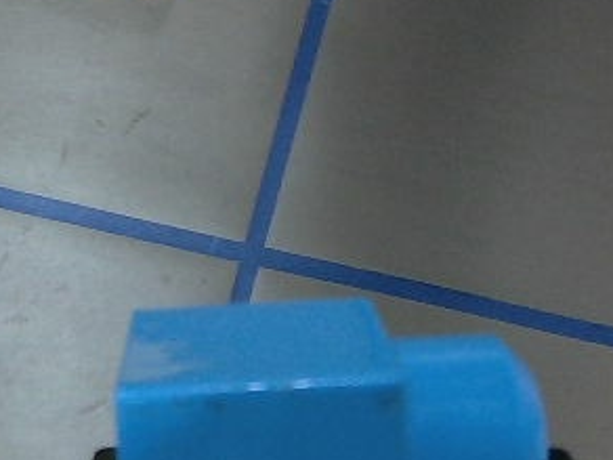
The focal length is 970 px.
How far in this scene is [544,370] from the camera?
498 millimetres

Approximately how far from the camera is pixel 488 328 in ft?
1.609

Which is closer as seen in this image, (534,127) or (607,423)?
(534,127)

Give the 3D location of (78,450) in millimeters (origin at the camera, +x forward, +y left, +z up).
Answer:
(488, 113, -108)

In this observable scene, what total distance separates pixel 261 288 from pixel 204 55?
11.6 cm

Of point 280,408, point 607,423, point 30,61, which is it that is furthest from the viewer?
point 607,423

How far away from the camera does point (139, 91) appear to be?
1.475ft

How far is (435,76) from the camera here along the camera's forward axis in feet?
1.505

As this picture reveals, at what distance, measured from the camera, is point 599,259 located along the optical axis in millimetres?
487

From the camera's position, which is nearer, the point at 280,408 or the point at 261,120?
the point at 280,408

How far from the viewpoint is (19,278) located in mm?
466

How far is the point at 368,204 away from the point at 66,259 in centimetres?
14.8

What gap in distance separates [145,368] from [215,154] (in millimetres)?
335

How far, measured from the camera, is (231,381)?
0.124 meters

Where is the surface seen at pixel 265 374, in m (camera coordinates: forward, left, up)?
(0.126, 0.005, -0.018)

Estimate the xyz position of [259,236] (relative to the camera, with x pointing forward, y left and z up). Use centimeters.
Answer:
(47.1, 2.3, -0.3)

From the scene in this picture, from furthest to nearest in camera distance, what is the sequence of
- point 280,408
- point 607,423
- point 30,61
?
point 607,423 > point 30,61 > point 280,408

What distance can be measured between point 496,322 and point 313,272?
0.310ft

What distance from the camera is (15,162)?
0.453 m

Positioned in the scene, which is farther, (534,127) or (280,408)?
(534,127)

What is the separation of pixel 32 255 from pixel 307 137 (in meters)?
0.143

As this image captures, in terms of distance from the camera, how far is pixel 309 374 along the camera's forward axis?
12.7 centimetres

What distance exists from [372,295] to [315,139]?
0.082 m
